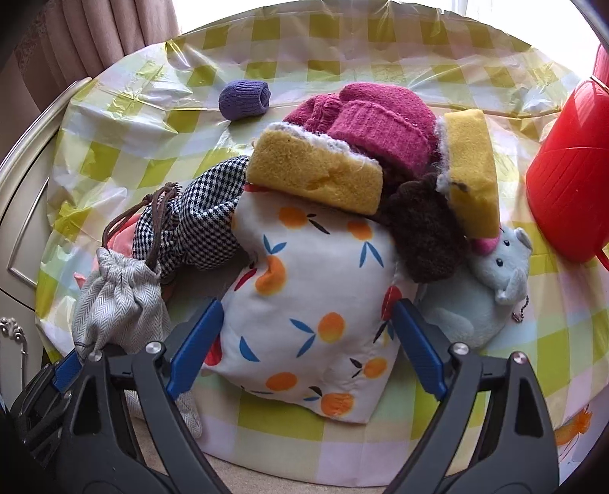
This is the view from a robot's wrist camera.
Question: Distance, the point at (161,97) to the point at (202,71)? [inches] Leave out the unit.
Answer: 3.7

Question: quick check: the point at (467,88) or the point at (193,299) closer to cam?
Answer: point at (193,299)

Question: Which is closer to the camera if you compare the point at (331,103) and the point at (281,353)?
Answer: point at (281,353)

Question: Is the point at (454,324) nearer to the point the photo was taken from than the point at (161,97)? Yes or no?
Answer: Yes

Question: Is the point at (202,71) in excess of 30 in from the lens? Yes or no?
Answer: No

